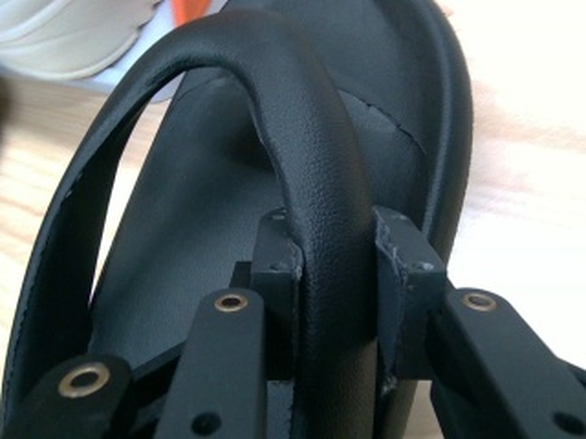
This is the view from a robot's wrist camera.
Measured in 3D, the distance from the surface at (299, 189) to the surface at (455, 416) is five centimetres.
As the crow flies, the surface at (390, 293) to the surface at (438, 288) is one centimetre.
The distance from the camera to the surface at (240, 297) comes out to seven centimetres.
